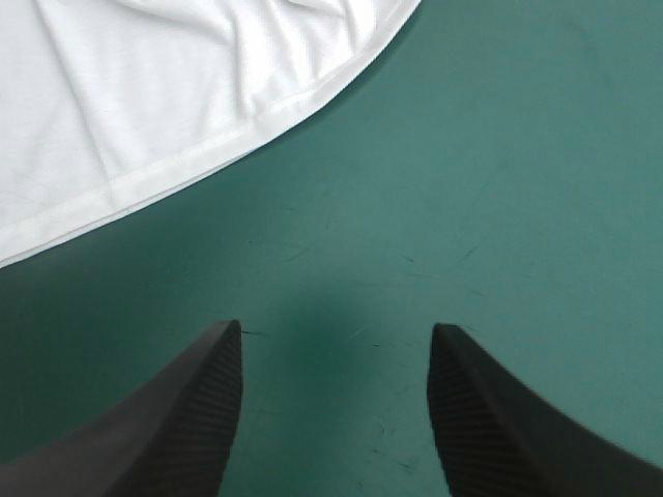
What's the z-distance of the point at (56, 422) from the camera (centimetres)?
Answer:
28.8 centimetres
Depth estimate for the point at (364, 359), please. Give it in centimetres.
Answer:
29.8 centimetres
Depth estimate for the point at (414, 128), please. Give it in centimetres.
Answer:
32.3 centimetres
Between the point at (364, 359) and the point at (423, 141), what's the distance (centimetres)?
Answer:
13.9 centimetres
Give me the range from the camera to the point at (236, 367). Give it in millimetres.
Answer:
114 millimetres
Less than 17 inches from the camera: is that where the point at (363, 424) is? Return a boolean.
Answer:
True
